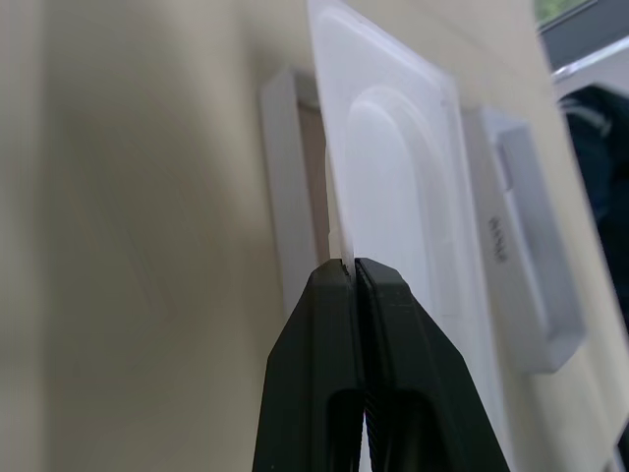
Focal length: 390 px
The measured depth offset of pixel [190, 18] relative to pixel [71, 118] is 1.3 inches.
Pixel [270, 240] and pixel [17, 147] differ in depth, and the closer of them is pixel [17, 147].
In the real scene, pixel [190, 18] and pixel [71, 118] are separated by 2.4 inches, point to point.
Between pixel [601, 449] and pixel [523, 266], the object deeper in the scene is pixel [601, 449].
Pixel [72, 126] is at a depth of 4.2 inches.
